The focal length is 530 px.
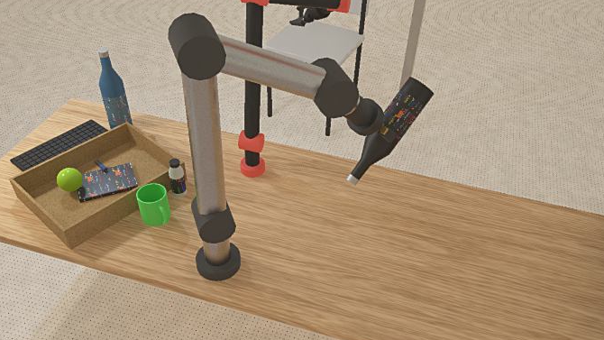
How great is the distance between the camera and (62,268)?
90.24 inches

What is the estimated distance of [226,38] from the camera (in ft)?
3.363

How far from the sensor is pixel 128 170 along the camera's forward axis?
1697 millimetres

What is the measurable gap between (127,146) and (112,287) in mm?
731

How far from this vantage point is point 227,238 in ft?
4.321

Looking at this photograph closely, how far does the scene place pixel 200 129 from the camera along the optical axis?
3.633ft

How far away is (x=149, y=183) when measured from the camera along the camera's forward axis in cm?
157.6

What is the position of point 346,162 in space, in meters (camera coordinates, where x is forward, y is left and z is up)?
(1.784, -0.149, 0.024)

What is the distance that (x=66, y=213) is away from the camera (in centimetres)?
156.8

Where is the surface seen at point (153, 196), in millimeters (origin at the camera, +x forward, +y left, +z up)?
(1571, 435, -77)

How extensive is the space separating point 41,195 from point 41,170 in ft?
0.242

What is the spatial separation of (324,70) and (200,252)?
622 millimetres

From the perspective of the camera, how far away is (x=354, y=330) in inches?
51.05

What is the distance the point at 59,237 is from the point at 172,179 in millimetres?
345

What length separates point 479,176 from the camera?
9.283 feet

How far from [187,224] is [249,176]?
0.265 m

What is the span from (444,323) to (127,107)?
1.231 metres

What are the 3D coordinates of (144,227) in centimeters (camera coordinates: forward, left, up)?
(153.7, 45.2, -16.6)
